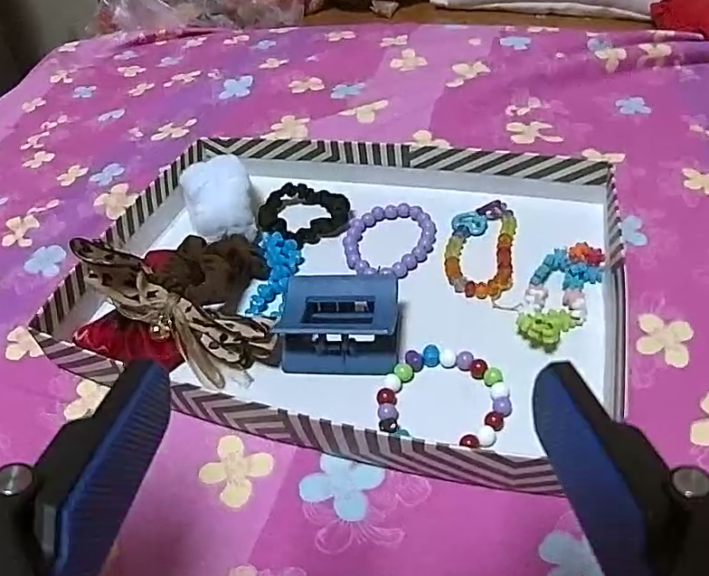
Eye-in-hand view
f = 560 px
Seen from the camera, point (543, 131) lies further off than point (114, 270) by about 13.4 cm.
Comparing point (43, 533) and point (183, 458), the more distant object is point (183, 458).
Measured from the camera, point (205, 542) is 23.5 cm away.
The distance of point (114, 270) from point (13, 487) is about 26.0 cm.
